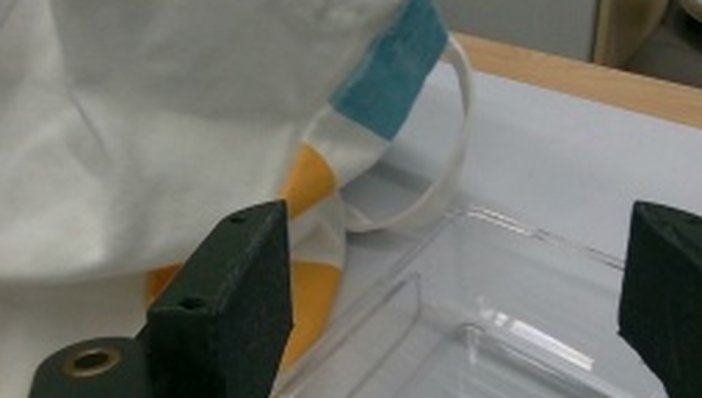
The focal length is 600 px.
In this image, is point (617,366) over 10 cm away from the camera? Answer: yes
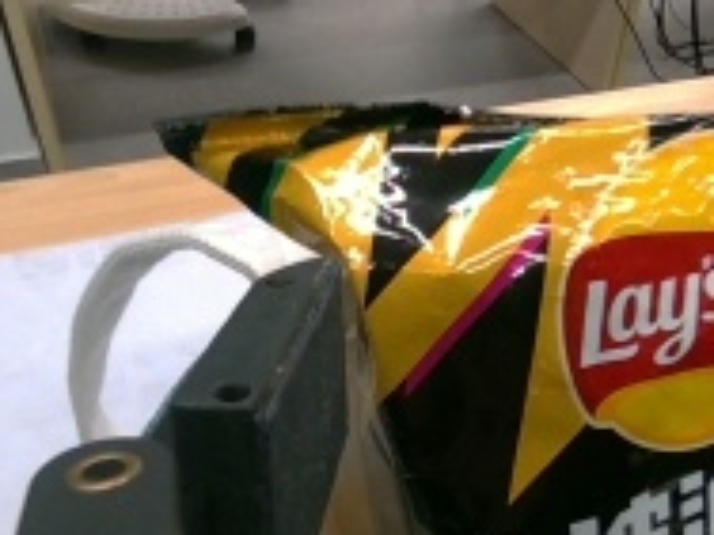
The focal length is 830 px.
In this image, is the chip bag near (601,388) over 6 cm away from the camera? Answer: yes
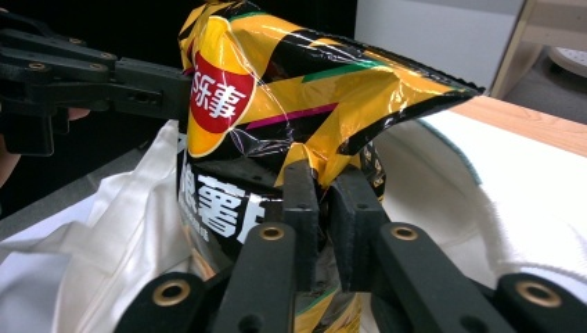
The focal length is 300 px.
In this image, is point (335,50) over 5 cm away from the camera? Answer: yes
